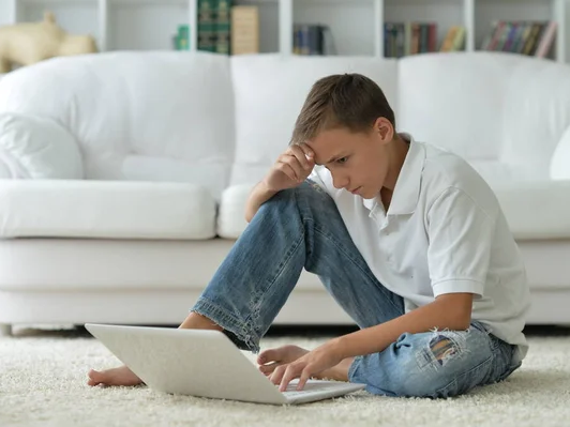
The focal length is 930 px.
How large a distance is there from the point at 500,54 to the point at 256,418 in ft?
7.90

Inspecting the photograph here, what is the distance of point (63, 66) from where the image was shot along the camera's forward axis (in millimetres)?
3209

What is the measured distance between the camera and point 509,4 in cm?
406

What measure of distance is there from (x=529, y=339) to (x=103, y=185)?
120 cm

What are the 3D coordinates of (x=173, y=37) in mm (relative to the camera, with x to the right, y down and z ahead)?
(-476, -748, 3950)

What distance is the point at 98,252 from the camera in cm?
245

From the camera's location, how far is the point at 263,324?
1.52m

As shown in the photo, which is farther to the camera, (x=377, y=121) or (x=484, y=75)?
(x=484, y=75)

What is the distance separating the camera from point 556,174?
2879 millimetres

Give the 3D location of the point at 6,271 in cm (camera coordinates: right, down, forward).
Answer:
(-74, 15, 246)

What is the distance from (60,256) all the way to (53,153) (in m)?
0.46

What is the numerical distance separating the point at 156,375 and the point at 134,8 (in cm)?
291

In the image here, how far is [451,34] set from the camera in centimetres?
392

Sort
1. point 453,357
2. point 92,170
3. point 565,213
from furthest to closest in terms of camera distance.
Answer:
point 92,170 → point 565,213 → point 453,357

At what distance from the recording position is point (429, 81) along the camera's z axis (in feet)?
10.6

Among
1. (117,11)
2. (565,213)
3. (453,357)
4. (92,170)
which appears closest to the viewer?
(453,357)

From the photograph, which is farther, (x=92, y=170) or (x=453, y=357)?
(x=92, y=170)

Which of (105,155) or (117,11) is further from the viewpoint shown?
(117,11)

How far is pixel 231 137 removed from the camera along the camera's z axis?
3220 mm

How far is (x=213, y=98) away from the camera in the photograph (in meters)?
3.23

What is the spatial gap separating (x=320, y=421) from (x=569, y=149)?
6.18ft

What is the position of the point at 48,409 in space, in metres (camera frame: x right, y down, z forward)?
(-0.33, 0.28, 1.30)

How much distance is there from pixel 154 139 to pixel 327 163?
178cm
